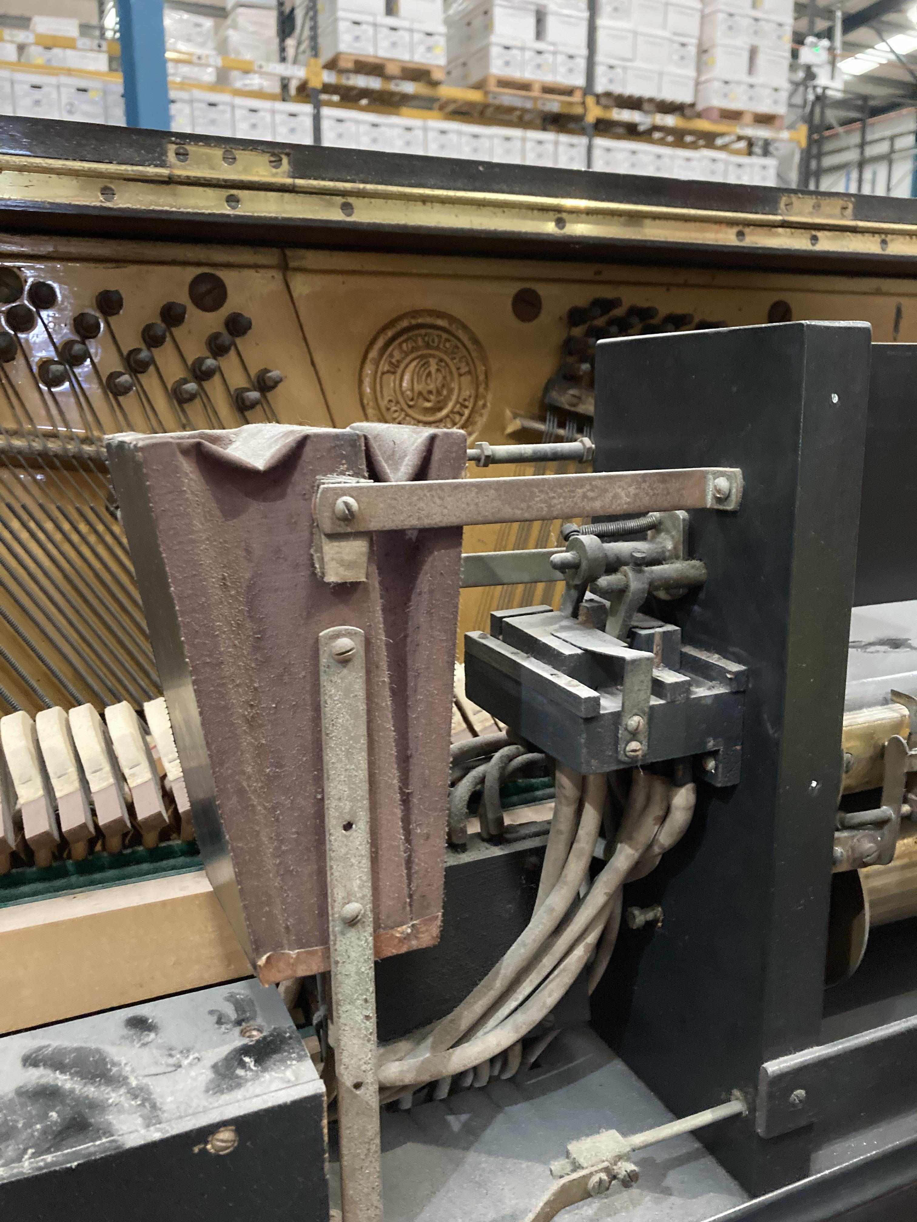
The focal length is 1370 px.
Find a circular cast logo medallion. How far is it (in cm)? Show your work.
Position in the image: (426, 373)
Edge pixels: (363, 356), (488, 391)
Size in pixels = sqrt((488 - 363)**2 + (391 - 356)**2) = 130 px
Real size ~ 9.2 cm
Distance from the camera = focal length * real size / size in pixels = 1370 * 9.2 / 130 = 97.0 cm
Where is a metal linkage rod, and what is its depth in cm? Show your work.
Position in the image: (532, 452)
Edge pixels: (468, 456), (594, 450)
Size in pixels = sqrt((594 - 468)**2 + (456 - 450)**2) = 126 px
Real size ~ 5.2 cm
Distance from the camera = focal length * real size / size in pixels = 1370 * 5.2 / 126 = 56.5 cm
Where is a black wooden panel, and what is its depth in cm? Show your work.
Position in the image: (795, 702)
Edge pixels: (734, 1172), (764, 329)
Size in pixels = sqrt((764 - 734)**2 + (1172 - 329)**2) = 844 px
Real size ~ 31.3 cm
Distance from the camera = focal length * real size / size in pixels = 1370 * 31.3 / 844 = 50.8 cm
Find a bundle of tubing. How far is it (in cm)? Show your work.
Position in the image: (548, 935)
Edge pixels: (406, 1106), (663, 779)
Size in pixels = sqrt((663 - 406)**2 + (1106 - 779)**2) = 416 px
Real size ~ 16.0 cm
Distance from the camera = focal length * real size / size in pixels = 1370 * 16.0 / 416 = 52.7 cm
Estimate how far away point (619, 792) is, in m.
0.545
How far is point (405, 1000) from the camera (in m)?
0.548
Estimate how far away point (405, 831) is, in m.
0.465
